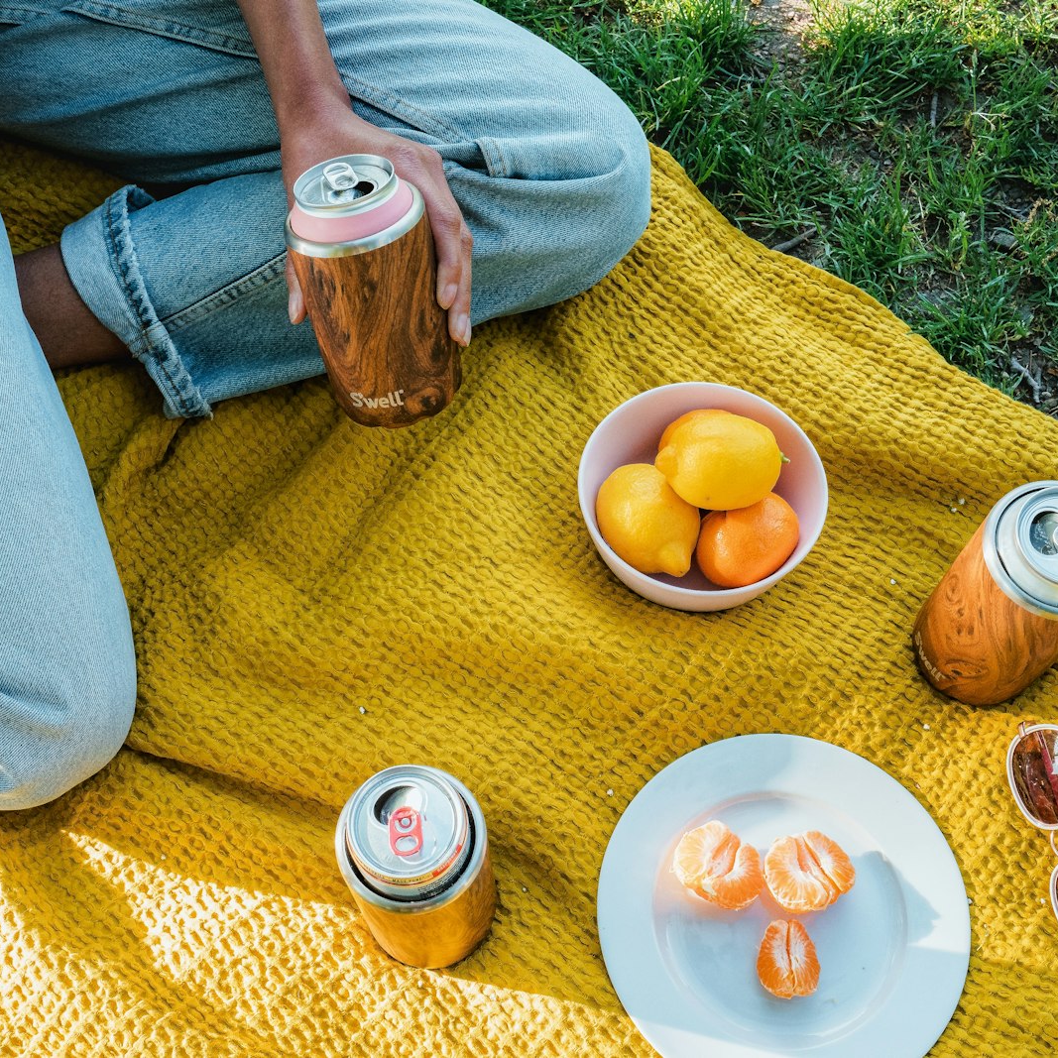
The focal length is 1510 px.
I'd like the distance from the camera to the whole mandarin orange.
79.5cm
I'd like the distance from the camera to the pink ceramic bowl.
86.5cm
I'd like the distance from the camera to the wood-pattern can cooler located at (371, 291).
71.8cm
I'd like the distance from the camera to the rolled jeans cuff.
82.2cm
